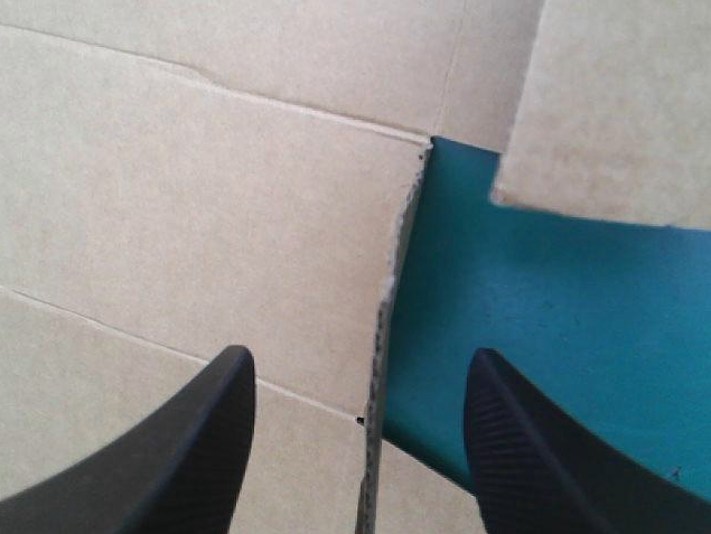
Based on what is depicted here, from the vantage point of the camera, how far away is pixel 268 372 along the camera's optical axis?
20.7 centimetres

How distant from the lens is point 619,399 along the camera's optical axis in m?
0.172

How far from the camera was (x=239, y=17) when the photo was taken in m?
0.168

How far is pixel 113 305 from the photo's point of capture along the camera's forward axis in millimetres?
220

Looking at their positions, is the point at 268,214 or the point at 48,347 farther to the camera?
the point at 48,347

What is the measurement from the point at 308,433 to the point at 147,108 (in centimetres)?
13.0

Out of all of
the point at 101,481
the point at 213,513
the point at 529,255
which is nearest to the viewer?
the point at 101,481

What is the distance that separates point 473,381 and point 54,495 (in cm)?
7.6

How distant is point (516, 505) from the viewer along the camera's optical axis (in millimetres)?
91

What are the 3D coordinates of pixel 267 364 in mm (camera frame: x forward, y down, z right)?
(206, 36, -33)

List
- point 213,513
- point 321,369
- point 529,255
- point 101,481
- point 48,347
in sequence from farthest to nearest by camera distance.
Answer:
point 48,347
point 321,369
point 529,255
point 213,513
point 101,481

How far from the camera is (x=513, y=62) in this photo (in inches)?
5.85

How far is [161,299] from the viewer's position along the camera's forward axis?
212 millimetres

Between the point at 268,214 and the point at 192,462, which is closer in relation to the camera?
the point at 192,462

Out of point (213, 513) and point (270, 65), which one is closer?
point (213, 513)

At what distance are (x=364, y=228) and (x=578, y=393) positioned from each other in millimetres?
84

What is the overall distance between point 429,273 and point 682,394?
0.266 feet

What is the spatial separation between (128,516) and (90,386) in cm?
19.7

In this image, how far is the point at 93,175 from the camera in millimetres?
203

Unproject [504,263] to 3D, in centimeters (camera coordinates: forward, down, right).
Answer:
(16.9, -0.1, 4.5)

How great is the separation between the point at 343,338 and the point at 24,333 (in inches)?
5.73

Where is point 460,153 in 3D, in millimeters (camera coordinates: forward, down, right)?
(162, -33, 31)

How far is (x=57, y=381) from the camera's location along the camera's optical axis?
0.243 meters
